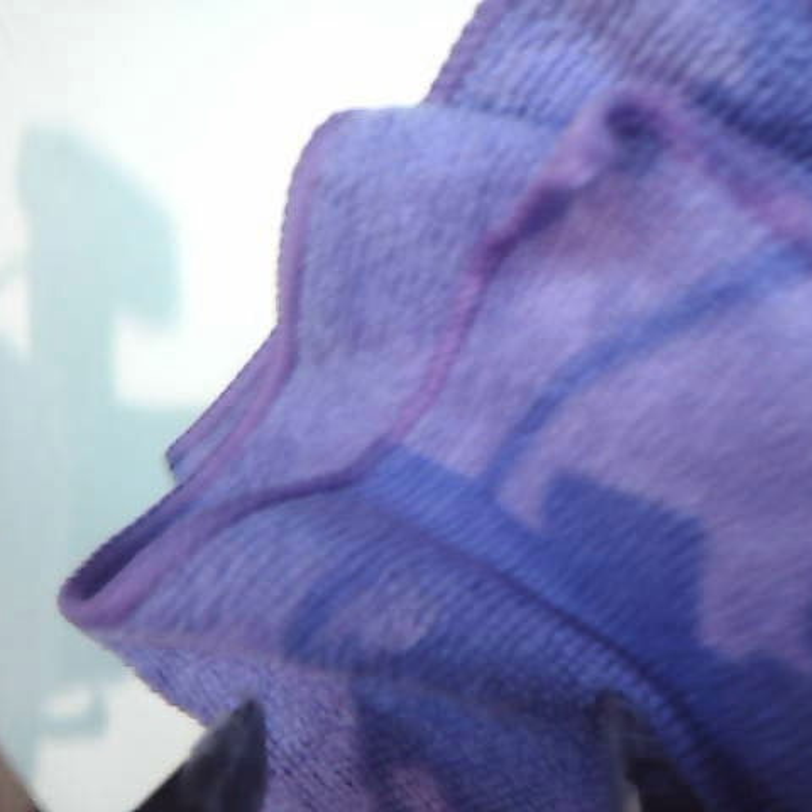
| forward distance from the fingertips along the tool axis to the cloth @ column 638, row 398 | 1.0 in. |
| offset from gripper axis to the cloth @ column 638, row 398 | Right 1.0 in, then up 1.1 in. |
